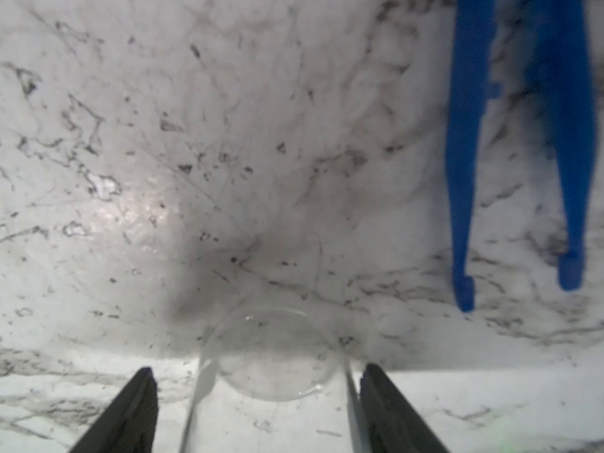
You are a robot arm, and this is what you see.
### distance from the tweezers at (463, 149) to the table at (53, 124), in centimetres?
About 9.1 centimetres.

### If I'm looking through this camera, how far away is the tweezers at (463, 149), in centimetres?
About 7.4 centimetres.

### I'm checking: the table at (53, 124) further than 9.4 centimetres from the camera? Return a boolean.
False

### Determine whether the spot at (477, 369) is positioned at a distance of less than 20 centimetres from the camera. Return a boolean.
True

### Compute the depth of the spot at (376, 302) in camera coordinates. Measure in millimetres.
About 96 millimetres.

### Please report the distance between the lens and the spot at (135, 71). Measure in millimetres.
About 62 millimetres.

